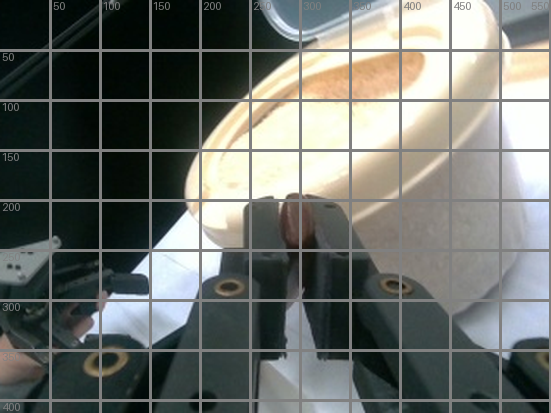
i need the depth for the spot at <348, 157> 15.5 centimeters.
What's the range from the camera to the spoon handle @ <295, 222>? 9.5 centimeters.
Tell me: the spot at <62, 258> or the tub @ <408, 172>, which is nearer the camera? The tub @ <408, 172>.
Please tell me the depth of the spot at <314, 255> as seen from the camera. 8.8 centimeters.
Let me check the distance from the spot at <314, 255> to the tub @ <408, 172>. 8.2 centimeters.
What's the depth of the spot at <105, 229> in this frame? 111.7 centimeters.
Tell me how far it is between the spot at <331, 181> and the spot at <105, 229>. 110.7 centimeters.
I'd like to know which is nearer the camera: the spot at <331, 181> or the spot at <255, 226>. The spot at <255, 226>.
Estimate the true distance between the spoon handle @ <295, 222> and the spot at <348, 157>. 7.0 centimeters.
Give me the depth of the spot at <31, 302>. 33.2 centimeters.
